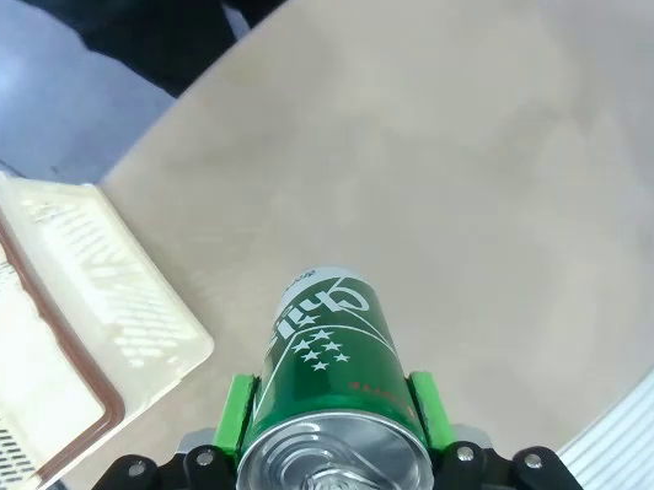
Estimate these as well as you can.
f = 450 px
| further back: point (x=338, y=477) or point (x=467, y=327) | point (x=467, y=327) |
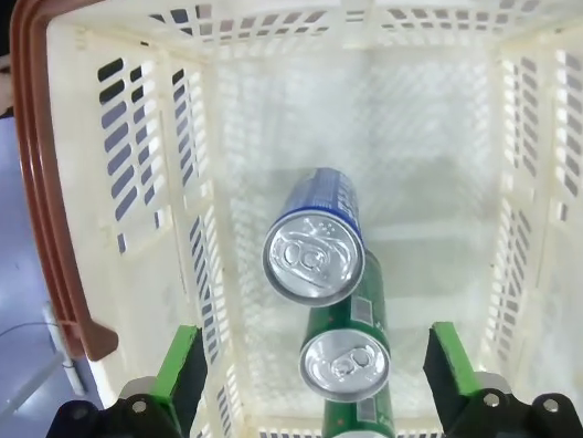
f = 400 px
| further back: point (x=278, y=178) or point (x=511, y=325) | point (x=278, y=178) |
